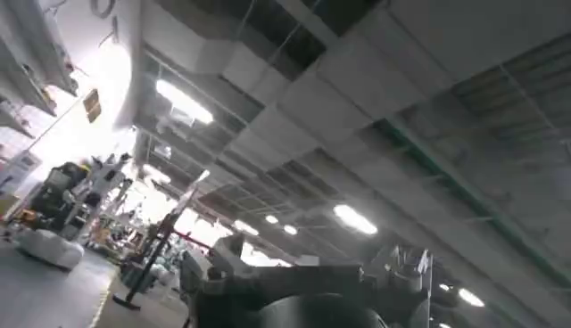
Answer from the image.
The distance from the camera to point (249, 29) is 4.5 m.
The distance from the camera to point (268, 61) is 4.5 m.
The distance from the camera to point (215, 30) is 4.3 m.
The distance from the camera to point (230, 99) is 5.5 m.
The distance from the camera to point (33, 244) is 3.4 m.
